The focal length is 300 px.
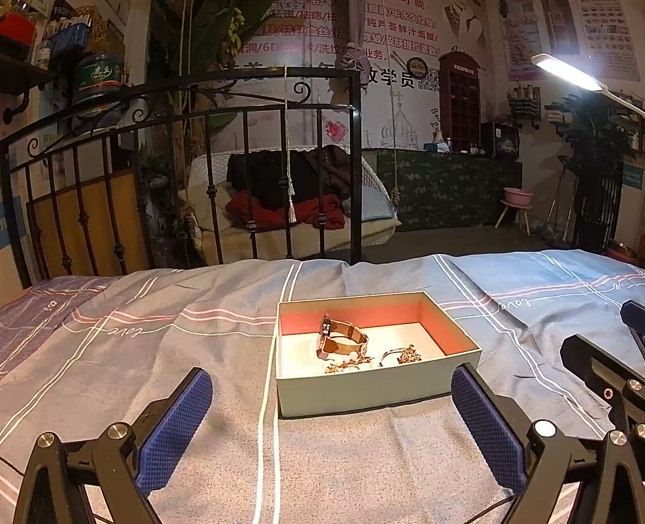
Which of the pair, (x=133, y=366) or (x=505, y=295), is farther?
(x=505, y=295)

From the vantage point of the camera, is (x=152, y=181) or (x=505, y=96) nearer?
(x=152, y=181)

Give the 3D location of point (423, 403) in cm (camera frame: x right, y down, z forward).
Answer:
(9.7, 13.5, 25.3)

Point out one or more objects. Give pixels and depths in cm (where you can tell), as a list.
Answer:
- floor lamp [573,73]
- open pale-green box [371,394]: 24.9 cm
- rose-gold watch [339,339]

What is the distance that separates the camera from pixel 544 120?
2.273m

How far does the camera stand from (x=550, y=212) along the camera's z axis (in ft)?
7.891

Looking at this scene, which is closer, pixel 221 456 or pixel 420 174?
pixel 221 456

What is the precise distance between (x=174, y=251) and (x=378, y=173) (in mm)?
1674

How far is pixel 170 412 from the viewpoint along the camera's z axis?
76mm

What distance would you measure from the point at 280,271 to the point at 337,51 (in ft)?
8.690

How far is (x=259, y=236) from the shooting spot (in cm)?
139.6

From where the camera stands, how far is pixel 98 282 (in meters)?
0.556

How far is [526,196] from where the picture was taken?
240.7cm

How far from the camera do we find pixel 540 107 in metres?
2.263

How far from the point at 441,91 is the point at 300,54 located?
1514 millimetres

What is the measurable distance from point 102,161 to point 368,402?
935 mm

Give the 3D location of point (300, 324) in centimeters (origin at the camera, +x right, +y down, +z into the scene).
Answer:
(-2.9, 8.1, 38.1)

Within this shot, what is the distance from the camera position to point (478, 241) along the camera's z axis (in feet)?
7.655
